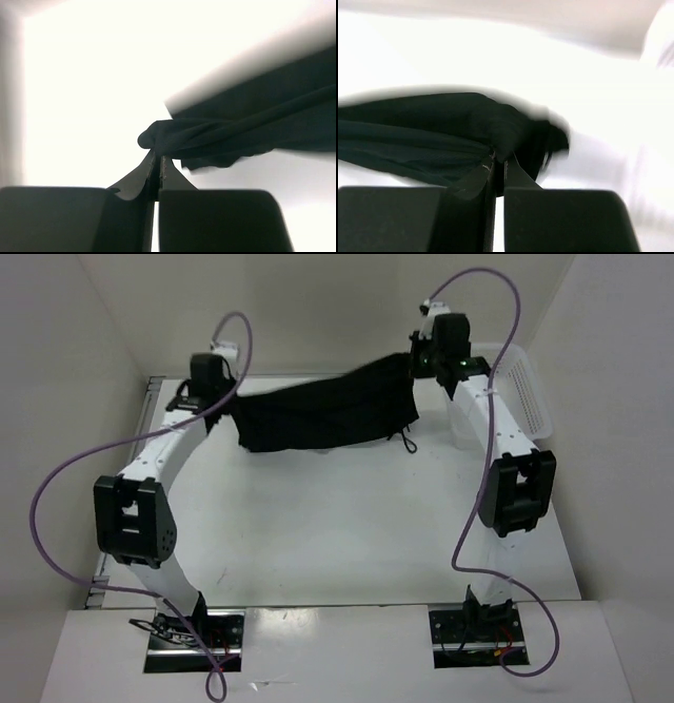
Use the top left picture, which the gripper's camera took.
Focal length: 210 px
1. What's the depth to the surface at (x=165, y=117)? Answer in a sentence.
The z-distance from the camera to the surface at (x=165, y=117) is 32.3cm.
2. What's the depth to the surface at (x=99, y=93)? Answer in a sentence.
The z-distance from the camera to the surface at (x=99, y=93) is 34.3cm.
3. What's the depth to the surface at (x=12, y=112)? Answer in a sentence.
The z-distance from the camera to the surface at (x=12, y=112) is 37.0cm.
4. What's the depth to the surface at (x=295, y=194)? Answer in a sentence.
The z-distance from the camera to the surface at (x=295, y=194) is 28.6cm.
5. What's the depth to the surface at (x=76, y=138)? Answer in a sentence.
The z-distance from the camera to the surface at (x=76, y=138) is 34.4cm.
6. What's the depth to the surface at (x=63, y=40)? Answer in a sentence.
The z-distance from the camera to the surface at (x=63, y=40) is 36.1cm.
